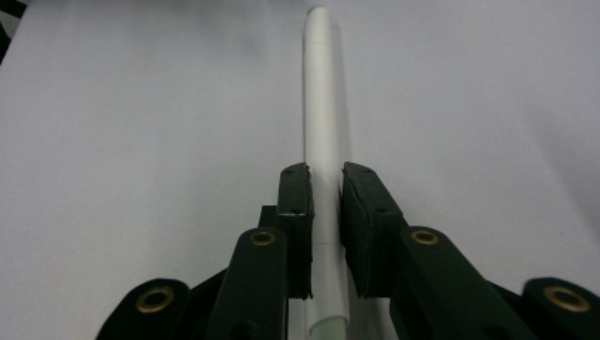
depth check: the surface at (x=428, y=97) vs the surface at (x=582, y=230), which is farther
Reply in plain English. Answer: For the surface at (x=428, y=97) versus the surface at (x=582, y=230), the deeper object is the surface at (x=428, y=97).
How far off is the white pen seen at (x=321, y=106) from whoever took this picture? A rough figure will do. Reply in plain English. Answer: The distance between the lens and the white pen seen at (x=321, y=106) is 0.13 metres.
Which one is more distant from the lens: the surface at (x=26, y=288) or the surface at (x=89, y=19)? Reply in plain English. Answer: Between the surface at (x=26, y=288) and the surface at (x=89, y=19), the more distant from the lens is the surface at (x=89, y=19).
